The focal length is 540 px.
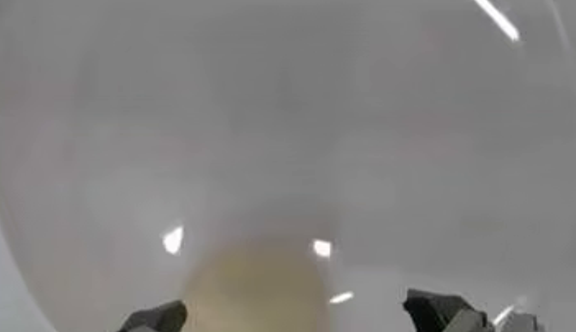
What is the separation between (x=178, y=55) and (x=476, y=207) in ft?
0.617

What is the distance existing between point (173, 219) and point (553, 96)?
22.7 centimetres

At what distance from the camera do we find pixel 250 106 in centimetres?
29.8

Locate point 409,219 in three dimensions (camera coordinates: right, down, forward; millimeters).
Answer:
(68, 30, 308)

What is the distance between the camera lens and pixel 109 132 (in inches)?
11.31

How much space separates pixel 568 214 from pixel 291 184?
165mm

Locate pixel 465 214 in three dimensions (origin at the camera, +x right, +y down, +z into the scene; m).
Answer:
(0.101, 0.028, 0.311)

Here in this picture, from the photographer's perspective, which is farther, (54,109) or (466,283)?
(466,283)

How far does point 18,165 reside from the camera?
28.1 centimetres

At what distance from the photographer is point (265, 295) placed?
0.292 meters

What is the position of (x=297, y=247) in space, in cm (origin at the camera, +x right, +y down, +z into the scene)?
(0.5, 4.5, 30.1)

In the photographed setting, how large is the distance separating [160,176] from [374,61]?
0.135m

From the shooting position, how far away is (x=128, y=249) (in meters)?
0.289

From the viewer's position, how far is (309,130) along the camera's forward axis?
0.991ft

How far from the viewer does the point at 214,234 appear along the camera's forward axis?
29.6 centimetres

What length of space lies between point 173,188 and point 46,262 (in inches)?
3.08

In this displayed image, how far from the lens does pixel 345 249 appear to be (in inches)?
12.01

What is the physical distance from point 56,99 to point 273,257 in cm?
14.3

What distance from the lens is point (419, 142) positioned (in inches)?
12.16
